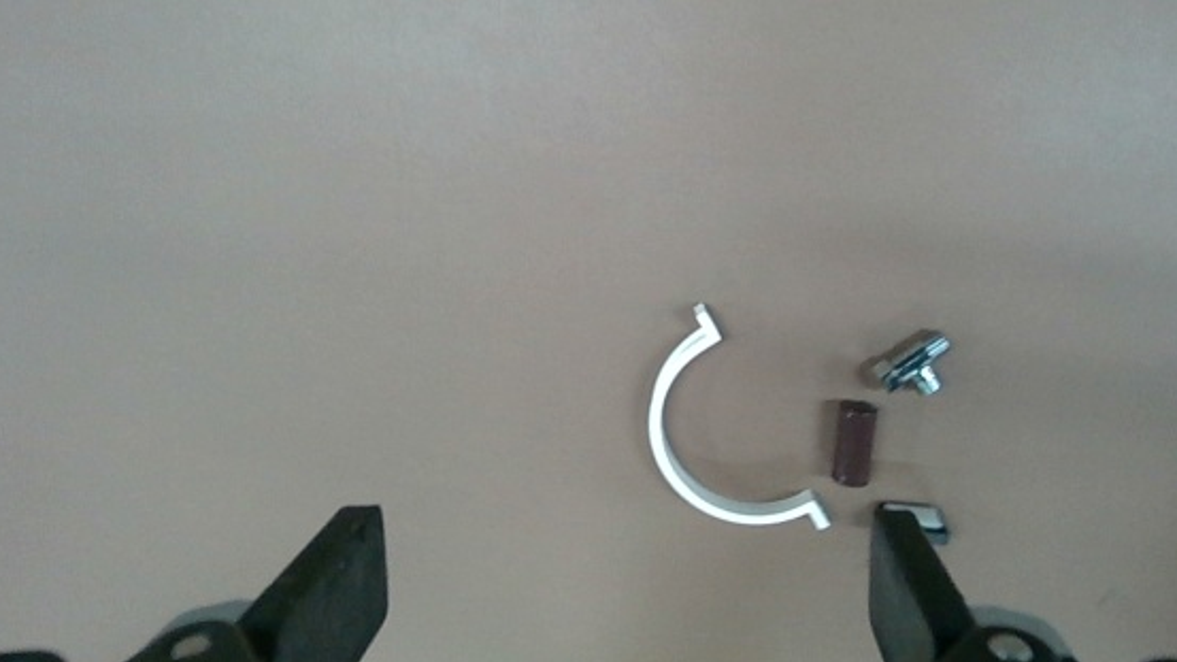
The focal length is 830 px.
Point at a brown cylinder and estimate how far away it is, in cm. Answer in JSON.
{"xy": [854, 437], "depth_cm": 62.9}
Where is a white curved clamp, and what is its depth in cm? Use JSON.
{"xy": [803, 503], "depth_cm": 64.7}
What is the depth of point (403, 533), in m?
0.679
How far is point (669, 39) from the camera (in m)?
0.612
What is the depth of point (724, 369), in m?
0.649
